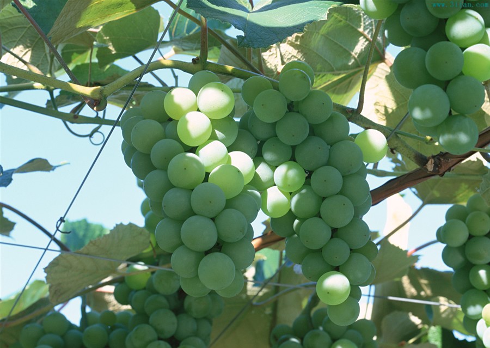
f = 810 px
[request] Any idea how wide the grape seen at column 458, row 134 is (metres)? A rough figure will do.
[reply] 0.02 metres
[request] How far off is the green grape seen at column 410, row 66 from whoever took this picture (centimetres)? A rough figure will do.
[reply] 44 centimetres
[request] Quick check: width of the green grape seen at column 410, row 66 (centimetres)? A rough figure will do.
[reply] 2 centimetres
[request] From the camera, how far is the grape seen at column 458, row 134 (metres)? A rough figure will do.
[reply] 0.42 metres
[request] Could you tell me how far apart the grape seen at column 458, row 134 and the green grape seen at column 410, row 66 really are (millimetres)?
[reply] 46 millimetres
